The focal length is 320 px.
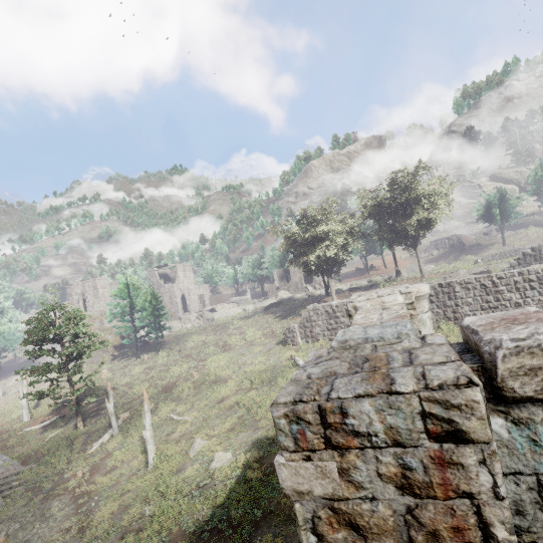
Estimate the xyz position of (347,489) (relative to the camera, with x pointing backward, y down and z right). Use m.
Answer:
(-2.01, 1.41, 0.49)

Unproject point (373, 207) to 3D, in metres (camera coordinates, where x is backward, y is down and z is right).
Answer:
(-31.64, -6.22, 10.07)

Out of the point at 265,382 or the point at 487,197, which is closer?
the point at 265,382

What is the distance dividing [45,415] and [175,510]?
25.3 m

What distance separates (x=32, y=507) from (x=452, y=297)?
24.7 meters

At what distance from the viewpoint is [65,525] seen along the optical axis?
41.1 ft

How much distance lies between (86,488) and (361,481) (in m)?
18.3

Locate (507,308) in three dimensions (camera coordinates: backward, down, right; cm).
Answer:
(-1773, 212, 1322)

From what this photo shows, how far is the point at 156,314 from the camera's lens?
1480 inches

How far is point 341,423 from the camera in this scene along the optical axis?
2.01m

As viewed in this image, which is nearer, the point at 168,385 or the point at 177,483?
the point at 177,483

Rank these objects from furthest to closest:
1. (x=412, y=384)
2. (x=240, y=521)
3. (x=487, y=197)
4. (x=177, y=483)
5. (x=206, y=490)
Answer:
(x=487, y=197) > (x=177, y=483) > (x=206, y=490) > (x=240, y=521) > (x=412, y=384)

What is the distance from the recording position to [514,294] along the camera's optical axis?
1749cm

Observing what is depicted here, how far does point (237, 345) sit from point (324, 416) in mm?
29066

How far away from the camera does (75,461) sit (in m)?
18.3

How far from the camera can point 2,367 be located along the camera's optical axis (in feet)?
202

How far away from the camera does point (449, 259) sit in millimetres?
54788

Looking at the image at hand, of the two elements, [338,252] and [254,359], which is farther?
[338,252]

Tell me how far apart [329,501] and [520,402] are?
1363 millimetres

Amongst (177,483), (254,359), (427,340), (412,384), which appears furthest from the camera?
(254,359)

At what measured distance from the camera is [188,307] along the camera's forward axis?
63.9 metres

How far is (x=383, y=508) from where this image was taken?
1.94 metres

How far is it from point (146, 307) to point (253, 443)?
89.6ft
